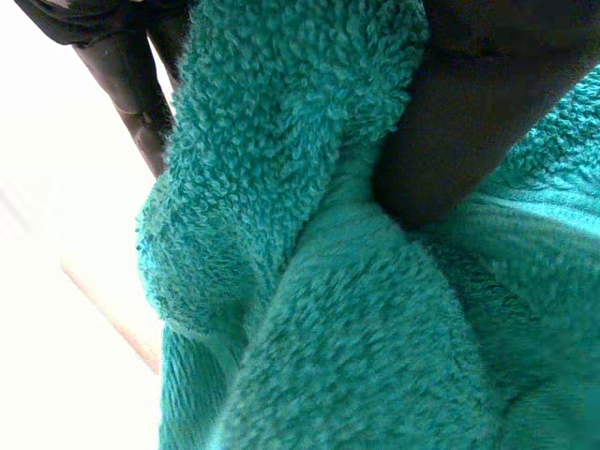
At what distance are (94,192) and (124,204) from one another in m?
0.038

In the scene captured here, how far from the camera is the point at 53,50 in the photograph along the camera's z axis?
1.477 feet

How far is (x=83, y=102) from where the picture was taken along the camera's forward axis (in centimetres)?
44.9

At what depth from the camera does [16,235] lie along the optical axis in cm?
42.0

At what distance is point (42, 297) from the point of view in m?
0.385

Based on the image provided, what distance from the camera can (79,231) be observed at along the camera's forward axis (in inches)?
17.16

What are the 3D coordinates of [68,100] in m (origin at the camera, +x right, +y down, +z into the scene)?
(-0.285, -0.156, 0.447)

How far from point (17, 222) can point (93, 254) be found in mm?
94

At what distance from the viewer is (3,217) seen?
1.383 feet

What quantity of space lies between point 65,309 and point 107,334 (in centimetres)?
5.3

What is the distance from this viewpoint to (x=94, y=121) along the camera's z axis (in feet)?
1.472

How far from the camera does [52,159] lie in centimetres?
43.9

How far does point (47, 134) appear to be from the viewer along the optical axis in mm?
441

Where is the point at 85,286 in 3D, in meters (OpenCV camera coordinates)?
(-0.254, 0.069, 0.431)

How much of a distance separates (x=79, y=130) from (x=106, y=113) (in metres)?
0.038

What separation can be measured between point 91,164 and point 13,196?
9.5cm

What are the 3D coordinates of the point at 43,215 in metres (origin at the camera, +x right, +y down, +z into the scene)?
(-0.305, -0.015, 0.433)

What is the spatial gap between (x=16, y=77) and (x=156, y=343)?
1.195ft
